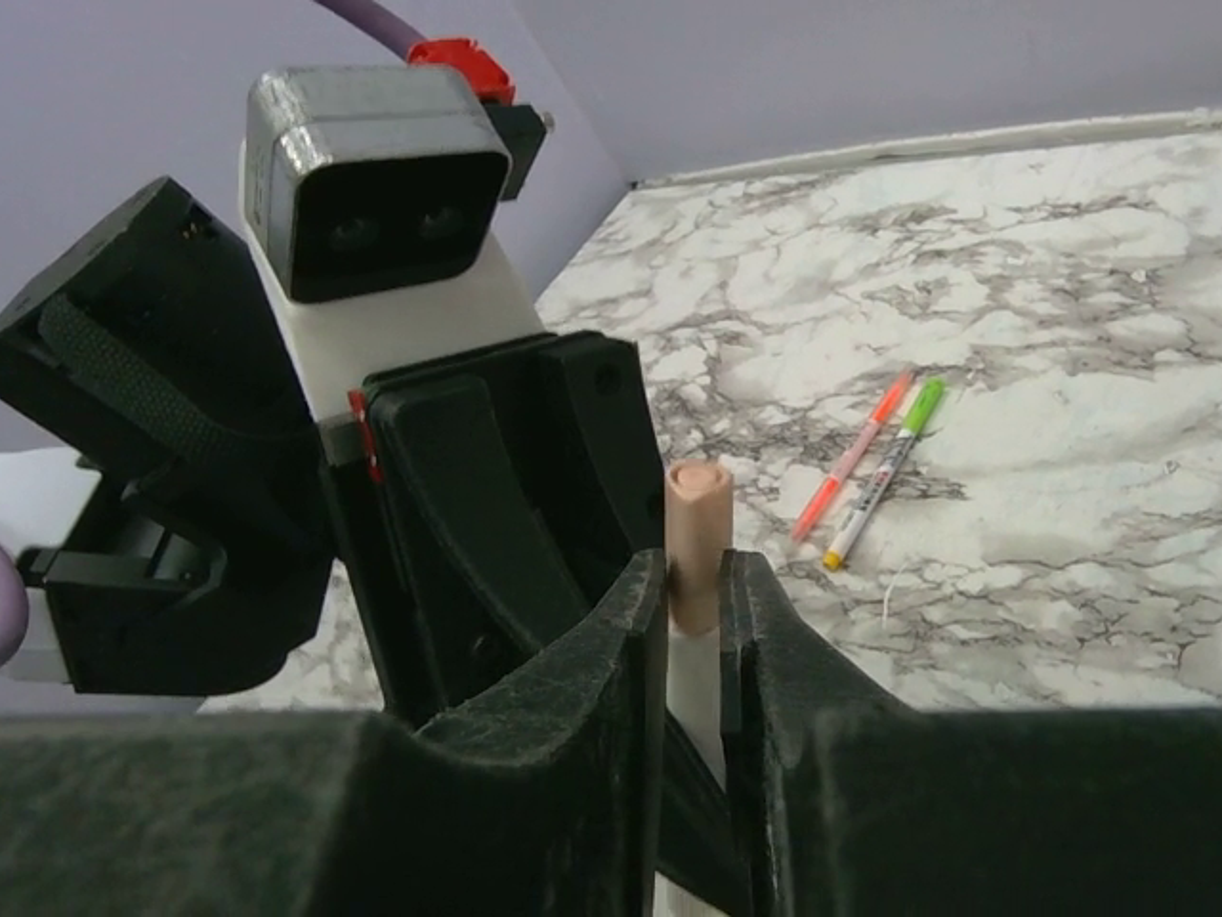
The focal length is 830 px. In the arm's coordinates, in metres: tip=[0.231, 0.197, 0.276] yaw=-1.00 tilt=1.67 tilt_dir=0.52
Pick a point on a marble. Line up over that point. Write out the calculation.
Marble: pixel (1211, 511)
Going straight down, the gripper lands: below the picture
Error right in the picture ≈ 0.134 m
Error up in the picture ≈ 0.170 m
Picture right, in the arm's axes = (cos(yaw), sin(yaw)) = (cos(-1.00), sin(-1.00)) = (0.540, -0.841)
Picture up, in the arm's axes = (-sin(yaw), cos(yaw)) = (0.841, 0.540)
Move = error right · picture right + error up · picture up = 0.134 · (0.540, -0.841) + 0.170 · (0.841, 0.540) = (0.215, -0.021) m
Target = tip + move = (0.231, 0.197) + (0.215, -0.021) = (0.446, 0.176) m
Length of the move = √(0.215² + (-0.021)²) = 0.216 m
Lined up before the move (within 0.02 m)? 0.216 ≥ 0.02, so no
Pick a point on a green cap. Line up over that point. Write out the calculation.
Green cap: pixel (930, 392)
Going straight down, the gripper lands: below the picture
Error right in the picture ≈ 0.024 m
Error up in the picture ≈ 0.307 m
Picture right, in the arm's axes = (cos(yaw), sin(yaw)) = (cos(-1.00), sin(-1.00)) = (0.540, -0.841)
Picture up, in the arm's axes = (-sin(yaw), cos(yaw)) = (0.841, 0.540)
Move = error right · picture right + error up · picture up = 0.024 · (0.540, -0.841) + 0.307 · (0.841, 0.540) = (0.271, 0.146) m
Target = tip + move = (0.231, 0.197) + (0.271, 0.146) = (0.502, 0.343) m
Length of the move = √(0.271² + 0.146²) = 0.308 m
Lined up before the move (within 0.02 m)? 0.308 ≥ 0.02, so no
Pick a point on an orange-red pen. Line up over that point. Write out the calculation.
Orange-red pen: pixel (829, 488)
Going straight down, the gripper lands: below the picture
Error right in the picture ≈ -0.050 m
Error up in the picture ≈ 0.260 m
Picture right, in the arm's axes = (cos(yaw), sin(yaw)) = (cos(-1.00), sin(-1.00)) = (0.540, -0.841)
Picture up, in the arm's axes = (-sin(yaw), cos(yaw)) = (0.841, 0.540)
Move = error right · picture right + error up · picture up = -0.050 · (0.540, -0.841) + 0.260 · (0.841, 0.540) = (0.192, 0.182) m
Target = tip + move = (0.231, 0.197) + (0.192, 0.182) = (0.423, 0.379) m
Length of the move = √(0.192² + 0.182²) = 0.265 m
Lined up before the move (within 0.02 m)? 0.265 ≥ 0.02, so no
